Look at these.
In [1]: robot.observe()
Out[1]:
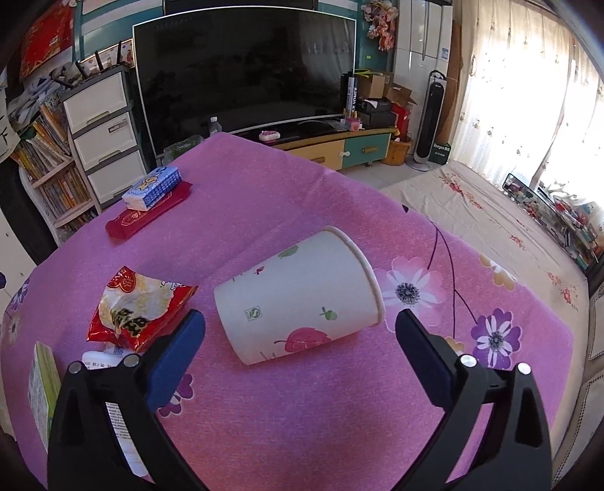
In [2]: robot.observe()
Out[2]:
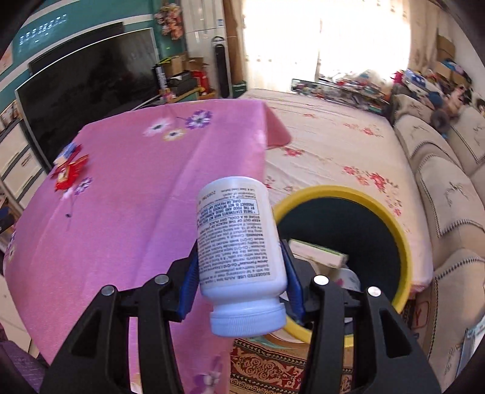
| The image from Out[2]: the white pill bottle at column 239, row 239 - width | 4.5cm |
